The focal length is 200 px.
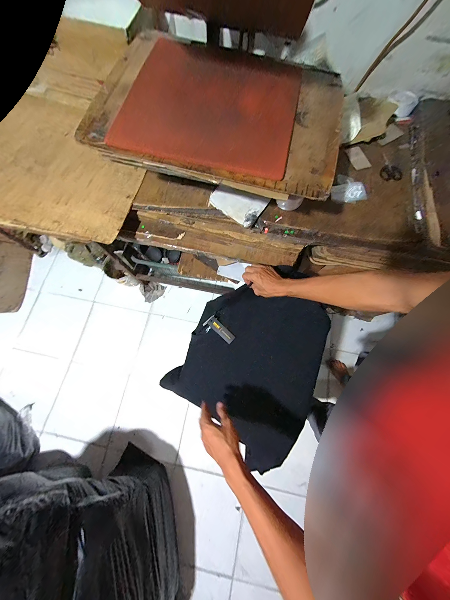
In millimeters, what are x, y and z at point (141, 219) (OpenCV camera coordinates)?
(-261, -252, 639)

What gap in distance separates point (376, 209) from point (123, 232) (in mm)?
1052

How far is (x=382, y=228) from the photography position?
0.59 metres

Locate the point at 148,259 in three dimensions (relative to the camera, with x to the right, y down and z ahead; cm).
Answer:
(-42.6, -22.5, 114.2)

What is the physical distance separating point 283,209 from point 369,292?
1.163 ft

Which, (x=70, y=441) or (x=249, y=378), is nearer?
(x=249, y=378)

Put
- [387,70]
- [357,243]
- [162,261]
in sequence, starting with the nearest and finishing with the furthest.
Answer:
[357,243]
[387,70]
[162,261]

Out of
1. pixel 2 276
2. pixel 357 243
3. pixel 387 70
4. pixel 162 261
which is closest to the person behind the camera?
pixel 357 243

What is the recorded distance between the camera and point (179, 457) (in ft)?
3.84

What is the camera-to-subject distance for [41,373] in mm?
1291

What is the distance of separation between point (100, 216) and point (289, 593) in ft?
2.75

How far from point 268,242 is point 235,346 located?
0.34m

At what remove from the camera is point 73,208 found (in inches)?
23.46

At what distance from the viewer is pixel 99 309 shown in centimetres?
141.0

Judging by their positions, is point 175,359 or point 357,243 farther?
point 175,359

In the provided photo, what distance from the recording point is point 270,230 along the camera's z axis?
59.1cm

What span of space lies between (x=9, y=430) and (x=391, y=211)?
2.06 metres

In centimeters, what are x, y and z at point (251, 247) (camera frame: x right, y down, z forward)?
(7.9, -16.0, 61.9)

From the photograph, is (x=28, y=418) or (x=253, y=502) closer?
(x=253, y=502)

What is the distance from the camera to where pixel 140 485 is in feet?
2.97

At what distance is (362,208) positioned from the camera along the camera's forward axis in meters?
0.60

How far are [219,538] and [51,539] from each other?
86.3 cm

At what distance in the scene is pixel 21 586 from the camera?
52.8 centimetres
